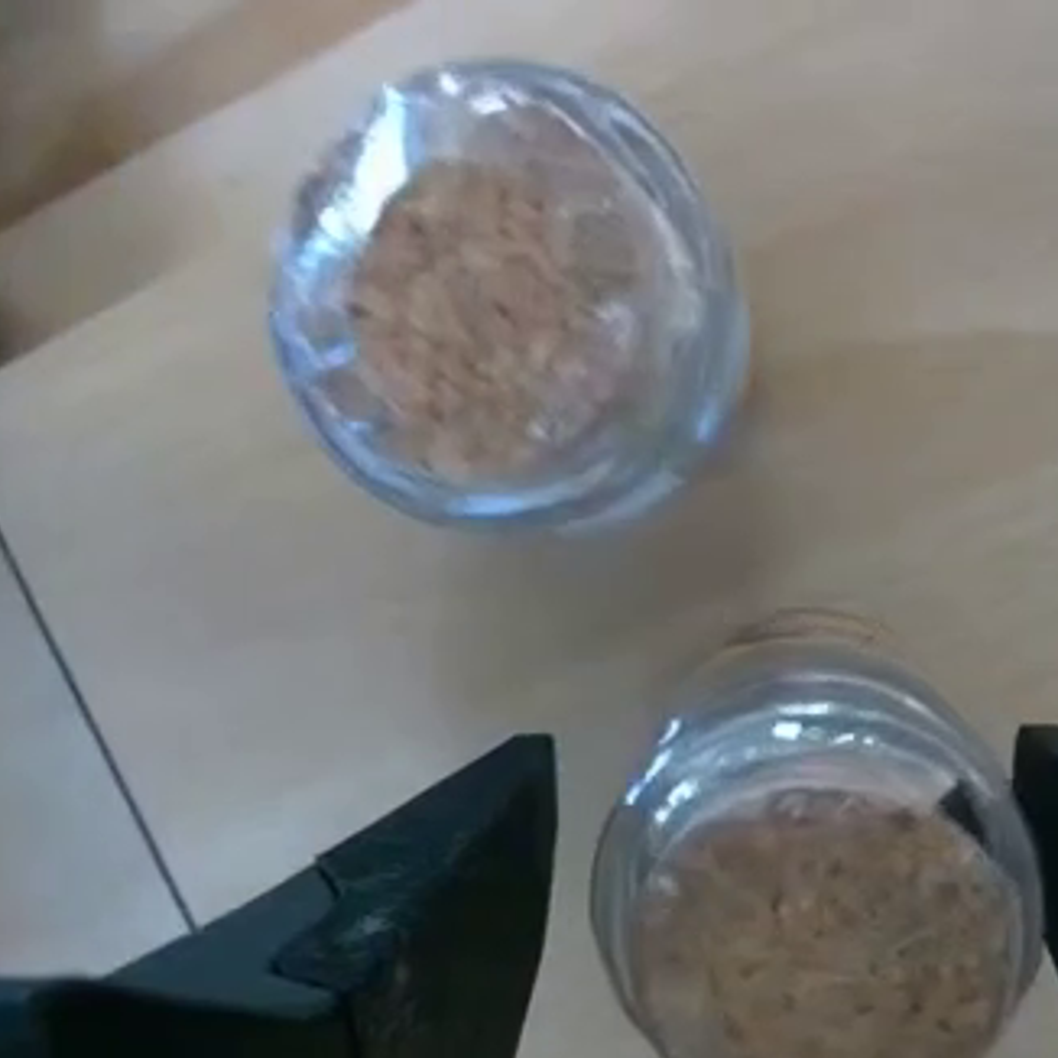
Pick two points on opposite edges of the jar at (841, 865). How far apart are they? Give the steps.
True size ≈ 3.6 cm
Edge pixels: (653, 1044), (976, 738)
Size in the image = √((976 - 653)² + (1044 - 738)²) = 445 px
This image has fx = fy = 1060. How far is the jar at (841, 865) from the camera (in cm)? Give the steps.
Distance from the camera = focal length × true size / size in the image = 1060 × 3.6 / 445 = 8.6 cm
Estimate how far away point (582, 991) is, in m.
0.151
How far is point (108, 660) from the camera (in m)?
0.154
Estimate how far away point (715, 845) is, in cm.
7.8
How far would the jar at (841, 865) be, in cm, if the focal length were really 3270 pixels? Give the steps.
Distance from the camera = focal length × true size / size in the image = 3270 × 3.6 / 445 = 26.5 cm
